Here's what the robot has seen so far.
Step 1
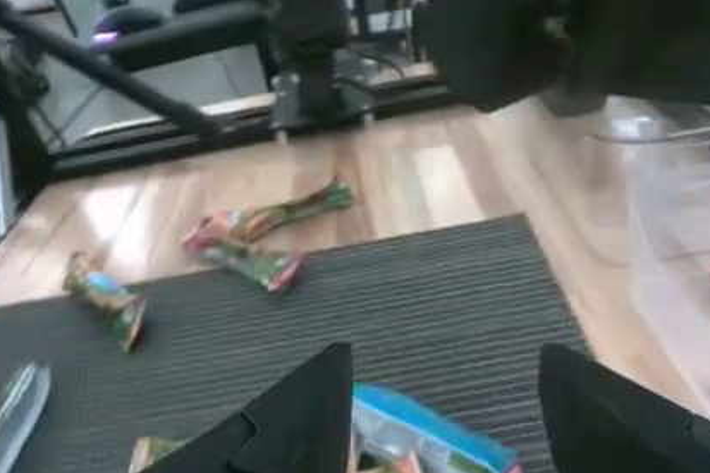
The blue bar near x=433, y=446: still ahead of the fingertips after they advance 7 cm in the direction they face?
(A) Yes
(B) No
A

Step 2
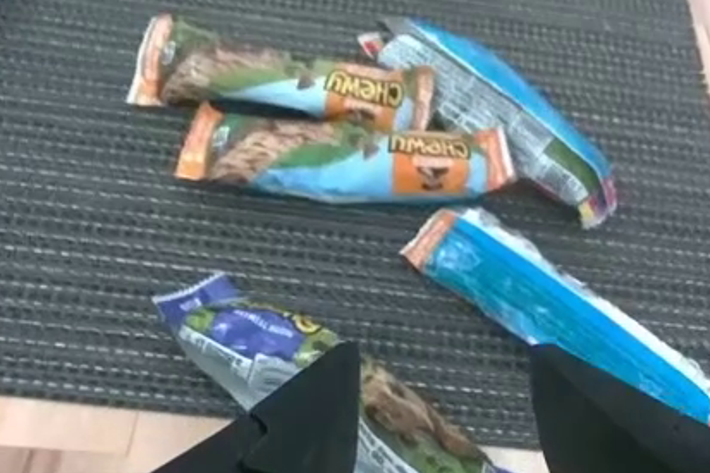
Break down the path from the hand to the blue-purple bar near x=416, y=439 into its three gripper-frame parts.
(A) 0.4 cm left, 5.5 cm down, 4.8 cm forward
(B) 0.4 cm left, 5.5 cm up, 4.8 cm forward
A

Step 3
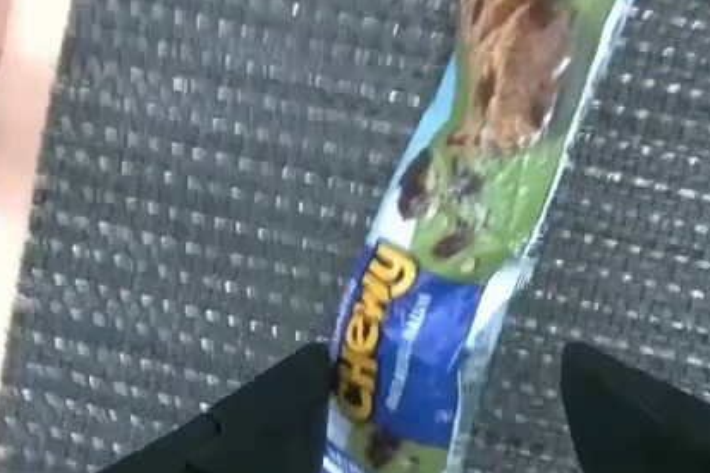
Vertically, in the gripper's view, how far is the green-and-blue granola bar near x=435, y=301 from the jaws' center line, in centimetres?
1.6 cm up

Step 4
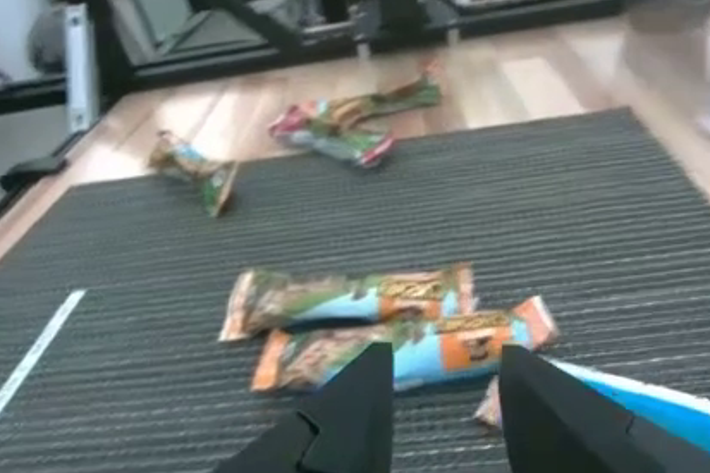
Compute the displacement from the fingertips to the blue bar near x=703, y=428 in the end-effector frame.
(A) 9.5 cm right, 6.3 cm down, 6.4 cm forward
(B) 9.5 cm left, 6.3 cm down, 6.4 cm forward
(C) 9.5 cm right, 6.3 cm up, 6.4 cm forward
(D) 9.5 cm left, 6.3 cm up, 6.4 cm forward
A

